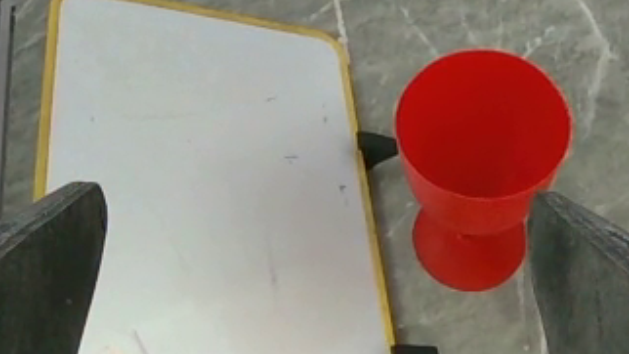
**Question:** If the gripper were to line up with the whiteboard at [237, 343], would it shift left or right? Tell me briefly.
**Answer:** Left, I think.

**Question:** How much does the wrist need to advance for the fingertips to be even with the whiteboard? A rough figure will do. Tell me briefly.
**Answer:** 4 inches in the pointing direction.

